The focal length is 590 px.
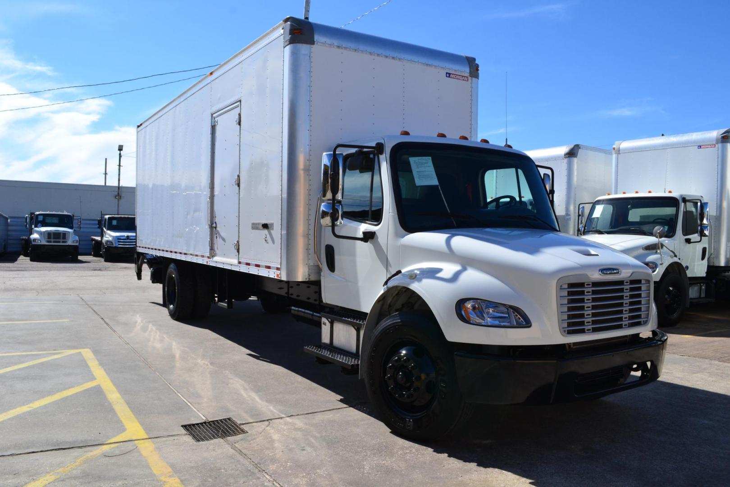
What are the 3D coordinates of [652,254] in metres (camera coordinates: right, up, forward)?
(4.98, -0.19, 10.27)

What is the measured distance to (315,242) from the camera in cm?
614

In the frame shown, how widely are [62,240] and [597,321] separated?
28283mm

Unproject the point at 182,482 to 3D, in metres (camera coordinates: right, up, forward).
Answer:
(-1.21, -1.58, 3.92)

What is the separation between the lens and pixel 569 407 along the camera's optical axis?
5.73m

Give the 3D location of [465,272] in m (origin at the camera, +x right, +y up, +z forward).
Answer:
(0.75, -0.22, 4.40)

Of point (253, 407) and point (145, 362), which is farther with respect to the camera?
point (145, 362)

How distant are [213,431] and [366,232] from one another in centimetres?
215

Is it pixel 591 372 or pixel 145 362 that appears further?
pixel 145 362

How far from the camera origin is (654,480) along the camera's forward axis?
4016mm

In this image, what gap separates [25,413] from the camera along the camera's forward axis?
5.24m

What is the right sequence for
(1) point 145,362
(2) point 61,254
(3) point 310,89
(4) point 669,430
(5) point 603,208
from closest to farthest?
(4) point 669,430
(3) point 310,89
(1) point 145,362
(5) point 603,208
(2) point 61,254

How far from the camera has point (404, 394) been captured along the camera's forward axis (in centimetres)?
463

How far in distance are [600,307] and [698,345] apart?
5724mm

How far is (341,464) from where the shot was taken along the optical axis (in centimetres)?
425

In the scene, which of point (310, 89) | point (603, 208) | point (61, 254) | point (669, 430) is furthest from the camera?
point (61, 254)

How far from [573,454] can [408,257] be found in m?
1.98

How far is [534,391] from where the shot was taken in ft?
13.2

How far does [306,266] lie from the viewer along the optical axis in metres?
6.16

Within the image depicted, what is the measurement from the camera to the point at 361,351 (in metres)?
5.15

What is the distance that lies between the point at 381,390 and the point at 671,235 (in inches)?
324

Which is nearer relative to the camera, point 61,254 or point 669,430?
point 669,430

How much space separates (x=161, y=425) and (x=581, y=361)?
11.3 feet
